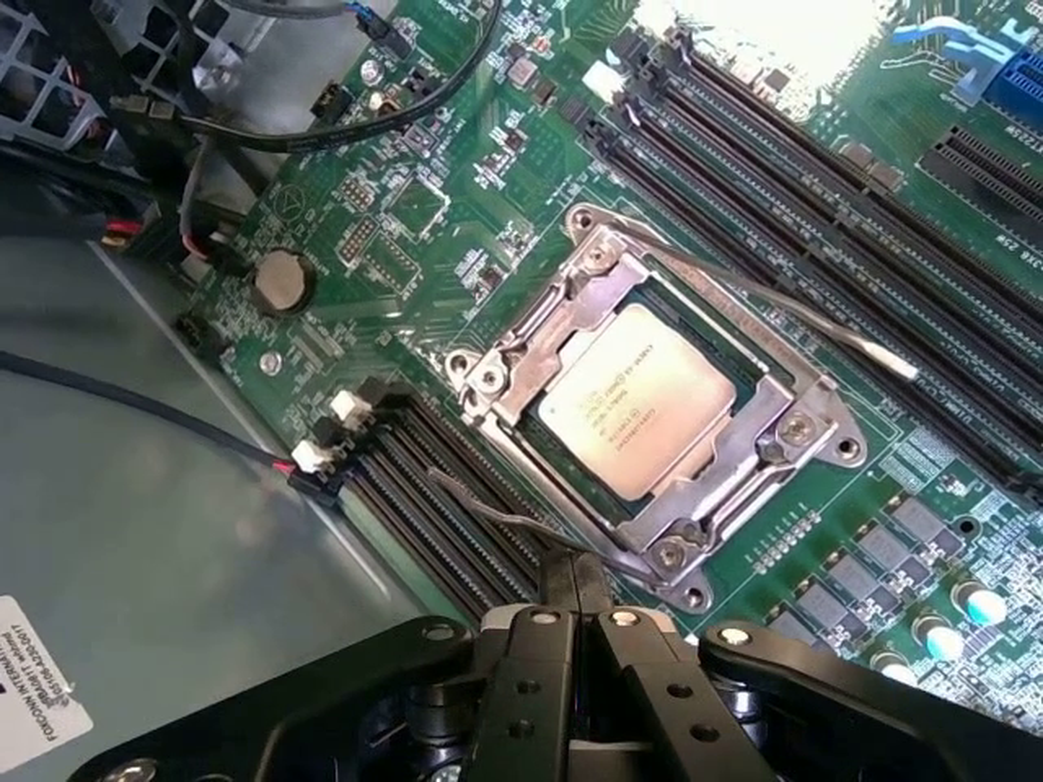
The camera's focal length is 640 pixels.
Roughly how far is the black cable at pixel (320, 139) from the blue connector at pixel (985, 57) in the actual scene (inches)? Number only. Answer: 7
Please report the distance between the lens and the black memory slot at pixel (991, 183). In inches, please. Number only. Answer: 6
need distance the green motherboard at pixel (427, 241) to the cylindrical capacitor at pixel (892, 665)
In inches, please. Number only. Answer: 7
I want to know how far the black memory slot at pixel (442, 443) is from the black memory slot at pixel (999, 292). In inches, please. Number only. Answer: 6
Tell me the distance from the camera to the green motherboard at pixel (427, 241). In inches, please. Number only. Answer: 8
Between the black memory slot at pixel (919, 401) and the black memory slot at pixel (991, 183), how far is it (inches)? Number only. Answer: 2
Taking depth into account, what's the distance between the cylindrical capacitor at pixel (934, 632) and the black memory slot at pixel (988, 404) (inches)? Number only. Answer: 2
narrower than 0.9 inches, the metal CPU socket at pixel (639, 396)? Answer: No
